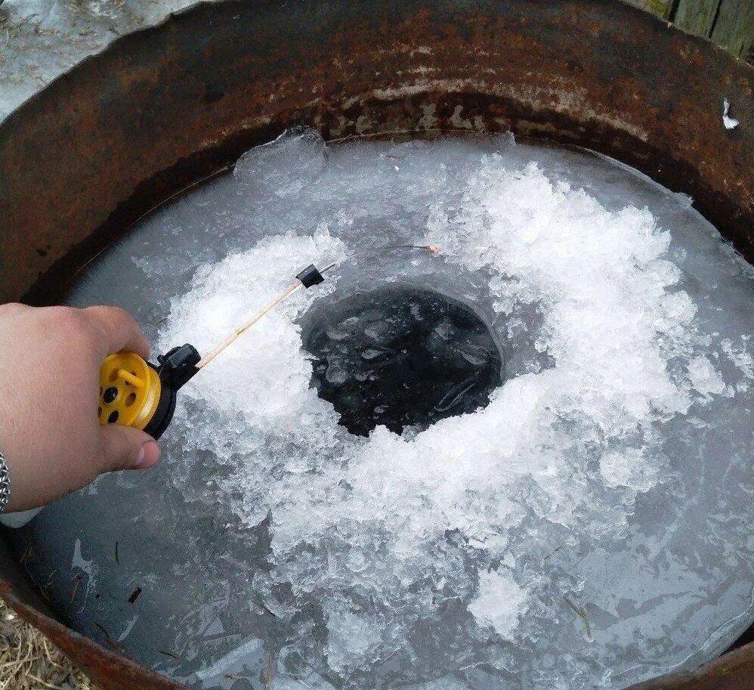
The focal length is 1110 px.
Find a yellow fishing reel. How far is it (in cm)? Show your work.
Location: (172, 369)
Edges: (100, 417), (332, 266)
Apparent size = √((332 − 100)² + (417 − 266)²) = 277 px
Physical size ≈ 17.9 cm
Depth = focal length × physical size / apparent size = 1110 × 17.9 / 277 = 71.7 cm
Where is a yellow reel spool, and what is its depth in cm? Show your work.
Location: (128, 391)
Edges: (126, 352), (129, 425)
Apparent size = √((129 − 126)² + (425 − 352)²) = 73 px
Physical size ≈ 4.7 cm
Depth = focal length × physical size / apparent size = 1110 × 4.7 / 73 = 71.5 cm
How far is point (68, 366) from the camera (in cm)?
66.0
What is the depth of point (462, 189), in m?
0.960
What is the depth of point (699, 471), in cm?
78.2
